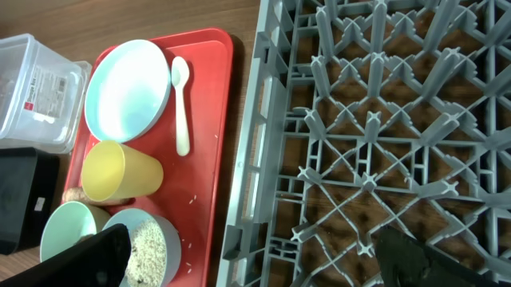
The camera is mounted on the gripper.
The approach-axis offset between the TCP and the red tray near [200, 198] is 0.217 m.
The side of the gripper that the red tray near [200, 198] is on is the left.
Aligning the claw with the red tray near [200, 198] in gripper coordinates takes 0.073 m left and 0.145 m down.
